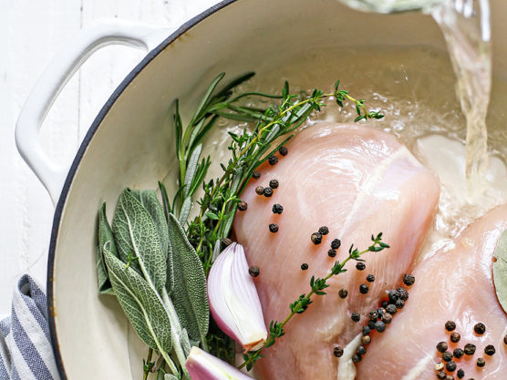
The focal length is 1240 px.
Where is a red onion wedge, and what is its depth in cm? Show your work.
Location: (235, 298)
Endpoints: (223, 249), (249, 350)
Size in pixels = √((249 − 223)² + (350 − 249)²) = 104 px
True size ≈ 5.0 cm
Depth = focal length × true size / size in pixels = 1240 × 5.0 / 104 = 59.6 cm
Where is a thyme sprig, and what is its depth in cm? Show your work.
Location: (308, 296)
Endpoints: (242, 365), (381, 231)
Size in pixels = √((381 − 242)² + (365 − 231)²) = 193 px
True size ≈ 9.1 cm
Depth = focal length × true size / size in pixels = 1240 × 9.1 / 193 = 58.5 cm
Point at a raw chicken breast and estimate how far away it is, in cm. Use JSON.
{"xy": [352, 214], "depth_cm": 60.4}
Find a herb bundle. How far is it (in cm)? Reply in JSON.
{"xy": [188, 241], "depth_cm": 59.8}
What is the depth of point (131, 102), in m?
0.60
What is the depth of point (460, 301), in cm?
60.3
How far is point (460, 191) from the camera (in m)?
0.64
